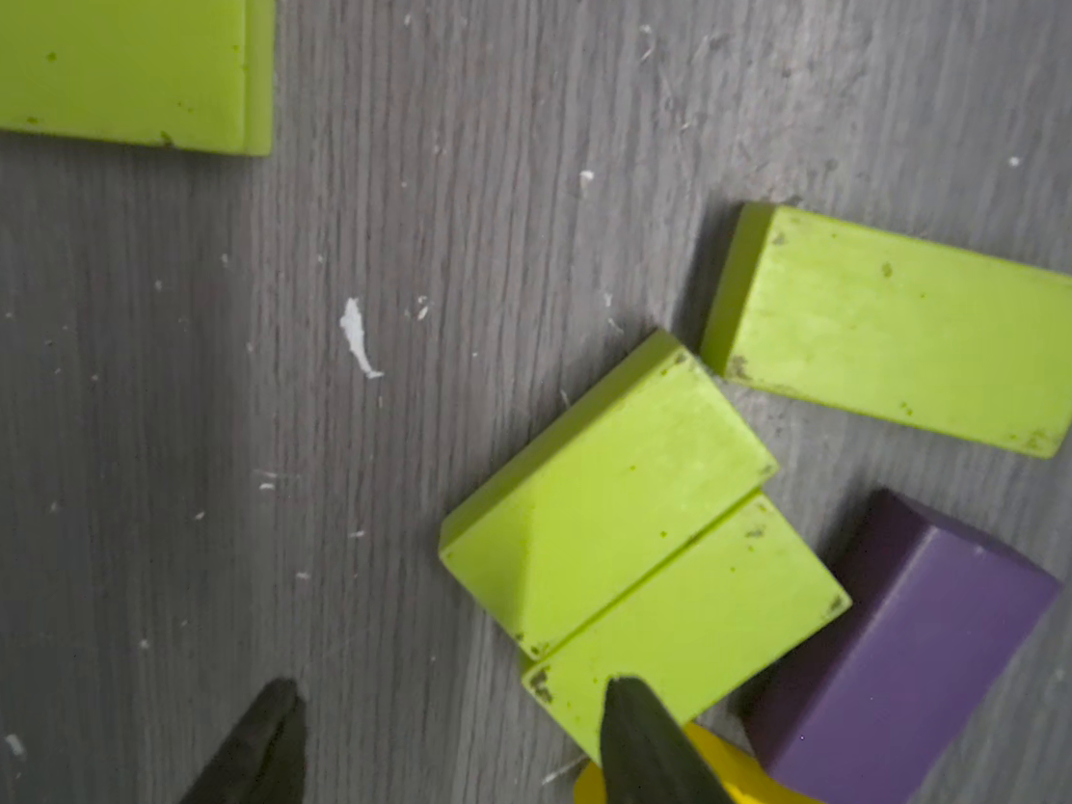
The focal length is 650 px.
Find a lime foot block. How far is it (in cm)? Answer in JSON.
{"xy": [649, 459], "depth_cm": 11.9}
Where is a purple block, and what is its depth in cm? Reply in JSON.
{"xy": [867, 704], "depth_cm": 12.9}
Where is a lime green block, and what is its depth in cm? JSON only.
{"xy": [64, 37], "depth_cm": 10.7}
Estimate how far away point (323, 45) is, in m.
0.12
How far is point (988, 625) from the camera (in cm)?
12.3
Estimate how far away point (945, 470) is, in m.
0.13
